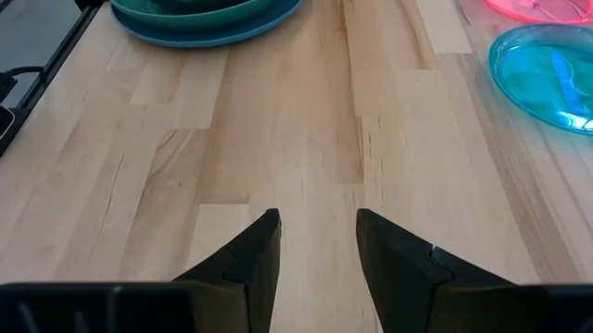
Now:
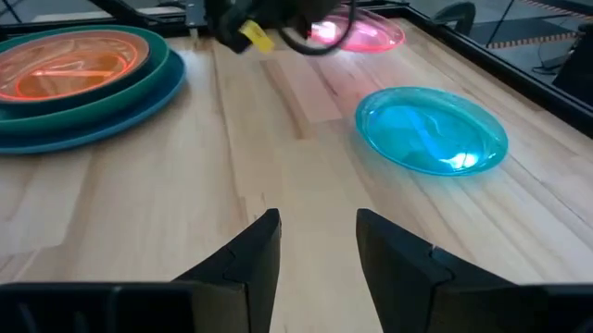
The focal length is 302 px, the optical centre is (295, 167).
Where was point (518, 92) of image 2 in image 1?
out of view
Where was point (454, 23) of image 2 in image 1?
out of view
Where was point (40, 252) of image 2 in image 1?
[195, 134]
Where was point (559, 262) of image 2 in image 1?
out of view
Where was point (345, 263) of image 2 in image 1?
[450, 196]
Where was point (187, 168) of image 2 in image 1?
[310, 82]
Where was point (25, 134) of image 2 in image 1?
[178, 31]
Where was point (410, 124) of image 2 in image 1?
[553, 70]
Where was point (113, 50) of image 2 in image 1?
out of view
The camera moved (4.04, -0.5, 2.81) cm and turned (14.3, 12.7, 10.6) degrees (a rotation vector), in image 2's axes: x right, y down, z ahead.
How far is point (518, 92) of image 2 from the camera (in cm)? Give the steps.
Match in image 1: out of view, so can't triangulate
Estimated depth ≈ 40.4 cm
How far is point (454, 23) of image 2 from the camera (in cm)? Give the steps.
Match in image 1: out of view, so can't triangulate
Estimated depth ≈ 55.4 cm
